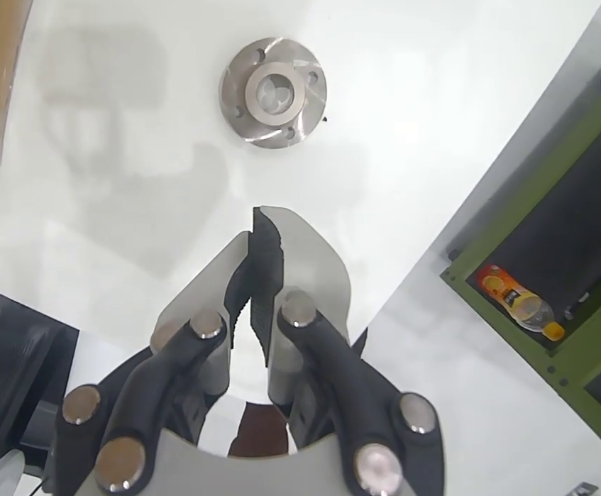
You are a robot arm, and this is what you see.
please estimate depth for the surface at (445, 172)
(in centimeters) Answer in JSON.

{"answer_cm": 20.9}

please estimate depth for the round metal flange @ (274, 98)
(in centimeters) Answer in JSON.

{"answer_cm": 18.5}

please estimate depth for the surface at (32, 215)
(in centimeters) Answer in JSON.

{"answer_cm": 20.0}

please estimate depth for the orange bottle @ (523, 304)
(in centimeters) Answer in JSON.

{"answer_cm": 71.8}

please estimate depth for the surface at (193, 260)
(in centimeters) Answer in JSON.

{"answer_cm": 22.0}

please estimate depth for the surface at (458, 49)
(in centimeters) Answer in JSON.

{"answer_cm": 18.3}

